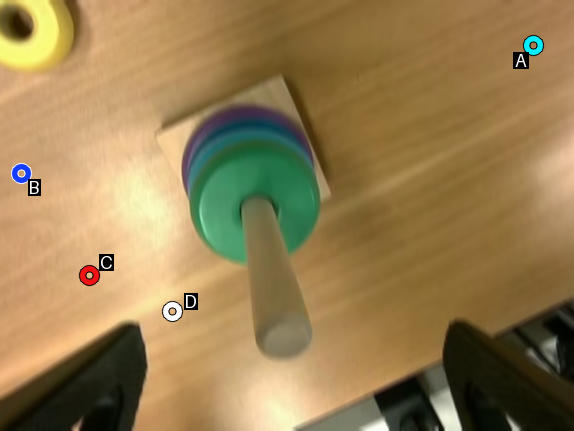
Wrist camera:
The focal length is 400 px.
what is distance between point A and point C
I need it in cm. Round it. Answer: ~35cm
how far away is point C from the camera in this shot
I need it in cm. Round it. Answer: 28cm, roughly.
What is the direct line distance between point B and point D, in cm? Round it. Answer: They're about 14cm apart.
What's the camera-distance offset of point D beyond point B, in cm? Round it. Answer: The gap is 5cm.
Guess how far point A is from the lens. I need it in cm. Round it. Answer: 27cm from the camera.
